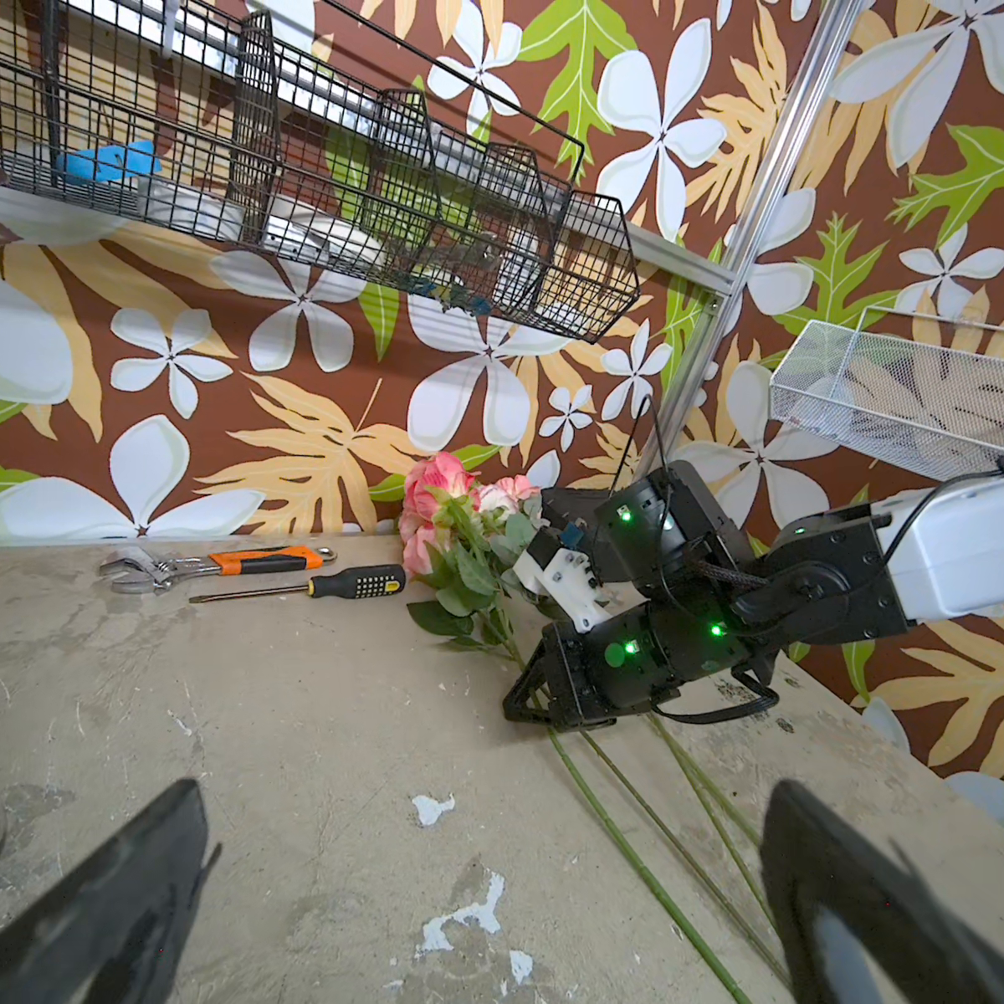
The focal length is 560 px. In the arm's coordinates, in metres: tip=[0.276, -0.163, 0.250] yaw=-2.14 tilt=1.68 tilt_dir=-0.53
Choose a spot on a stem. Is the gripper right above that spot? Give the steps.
Stem: at (704, 950)
Spot straight below the gripper: below the image
Error right in the image ≈ 0.213 m
Error up in the image ≈ 0.164 m
Image right, in the arm's axes = (cos(yaw), sin(yaw)) = (cos(-2.14), sin(-2.14)) = (-0.539, -0.842)
Image up, in the arm's axes = (-sin(yaw), cos(yaw)) = (0.842, -0.539)
Move = error right · image right + error up · image up = 0.213 · (-0.539, -0.842) + 0.164 · (0.842, -0.539) = (0.023, -0.268) m
Goal = tip + move = (0.276, -0.163) + (0.023, -0.268) = (0.299, -0.431) m
Distance to move = √(0.023² + (-0.268)²) = 0.269 m
Lined up (within 0.02 m)? 0.269 ≥ 0.02, so no
